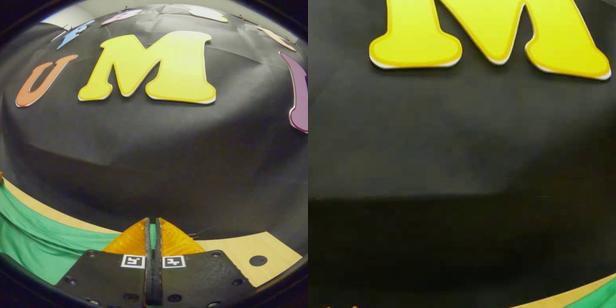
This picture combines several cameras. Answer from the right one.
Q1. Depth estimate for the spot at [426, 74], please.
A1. Approximately 280 mm.

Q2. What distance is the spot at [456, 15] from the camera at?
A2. Approximately 295 mm.

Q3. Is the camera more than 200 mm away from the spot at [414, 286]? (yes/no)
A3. Yes.

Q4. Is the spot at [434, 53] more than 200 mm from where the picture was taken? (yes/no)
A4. Yes.

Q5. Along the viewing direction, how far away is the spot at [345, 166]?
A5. Approximately 242 mm.

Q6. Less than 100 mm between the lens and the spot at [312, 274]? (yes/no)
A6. No.

